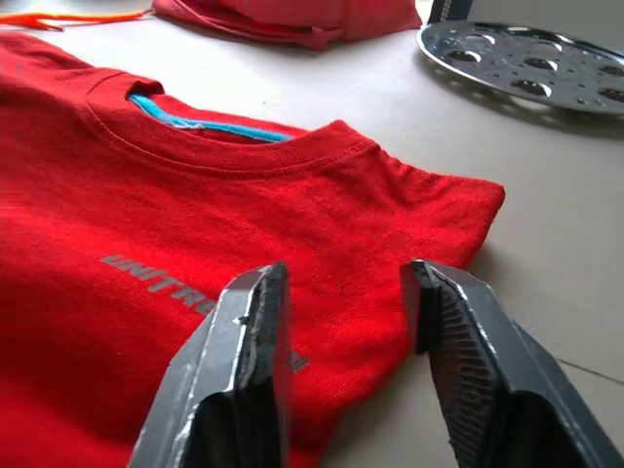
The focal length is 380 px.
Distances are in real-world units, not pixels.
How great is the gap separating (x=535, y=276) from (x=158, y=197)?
0.16m

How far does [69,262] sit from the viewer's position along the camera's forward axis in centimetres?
12.4

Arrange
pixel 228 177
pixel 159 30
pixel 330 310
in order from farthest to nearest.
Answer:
pixel 159 30 → pixel 228 177 → pixel 330 310

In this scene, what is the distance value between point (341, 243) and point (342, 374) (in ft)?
0.19

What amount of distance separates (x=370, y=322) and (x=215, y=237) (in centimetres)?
6.9

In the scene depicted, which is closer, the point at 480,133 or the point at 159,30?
the point at 480,133

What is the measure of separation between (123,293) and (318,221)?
3.02 inches

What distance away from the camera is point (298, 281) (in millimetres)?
140

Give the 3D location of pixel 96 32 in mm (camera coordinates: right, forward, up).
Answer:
(-179, 319, 168)

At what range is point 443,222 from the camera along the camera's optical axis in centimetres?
15.8

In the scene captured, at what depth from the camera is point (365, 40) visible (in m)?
0.36

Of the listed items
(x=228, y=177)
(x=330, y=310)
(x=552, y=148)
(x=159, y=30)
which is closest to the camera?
(x=330, y=310)

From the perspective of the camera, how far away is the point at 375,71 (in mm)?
312

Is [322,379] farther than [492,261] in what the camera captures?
No

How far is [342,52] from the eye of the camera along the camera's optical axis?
33.5 centimetres

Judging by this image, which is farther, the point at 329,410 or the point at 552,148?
the point at 552,148

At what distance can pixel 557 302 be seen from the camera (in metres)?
0.15

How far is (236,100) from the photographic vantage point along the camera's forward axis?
0.825ft

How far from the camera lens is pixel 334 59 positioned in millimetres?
321

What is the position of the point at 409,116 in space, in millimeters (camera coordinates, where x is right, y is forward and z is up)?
(67, 258, 79)

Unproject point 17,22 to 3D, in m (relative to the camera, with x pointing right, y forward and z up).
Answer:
(-0.228, 0.298, 0.164)

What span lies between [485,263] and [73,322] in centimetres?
15.0

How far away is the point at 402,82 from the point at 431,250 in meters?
0.20
